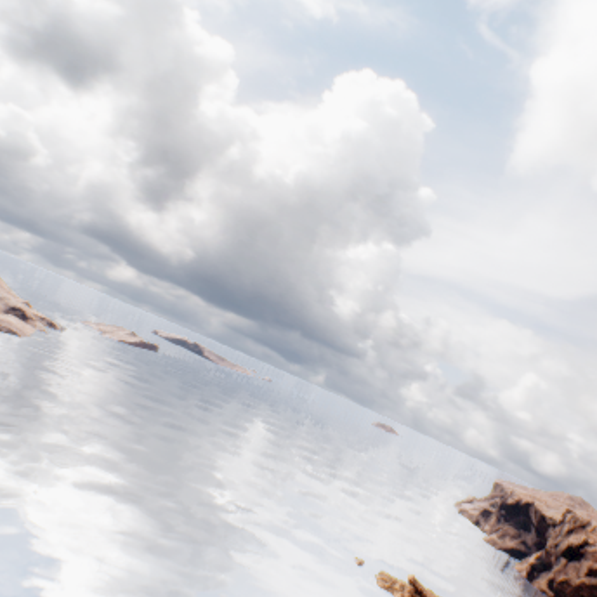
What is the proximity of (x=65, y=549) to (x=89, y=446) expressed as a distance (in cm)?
2932

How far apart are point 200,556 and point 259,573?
6420 millimetres

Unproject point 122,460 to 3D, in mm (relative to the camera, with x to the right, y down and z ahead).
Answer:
(-22377, 21337, 76441)

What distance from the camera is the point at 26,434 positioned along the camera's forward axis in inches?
2821

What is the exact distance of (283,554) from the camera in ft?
218

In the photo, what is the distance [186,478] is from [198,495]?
5887 mm

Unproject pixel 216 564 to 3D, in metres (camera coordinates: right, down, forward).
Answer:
(-7.56, 26.19, 56.53)

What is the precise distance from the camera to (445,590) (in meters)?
76.7

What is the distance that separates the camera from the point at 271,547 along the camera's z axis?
219ft

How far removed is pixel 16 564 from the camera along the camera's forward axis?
43537mm

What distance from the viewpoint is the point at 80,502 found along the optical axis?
58.5 m

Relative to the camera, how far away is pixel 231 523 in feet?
228

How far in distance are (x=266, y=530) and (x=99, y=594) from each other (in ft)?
102

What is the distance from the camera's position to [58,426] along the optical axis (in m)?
79.9

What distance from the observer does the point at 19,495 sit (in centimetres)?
5480

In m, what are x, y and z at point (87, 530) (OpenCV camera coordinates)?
(-18.56, 21.01, 53.30)
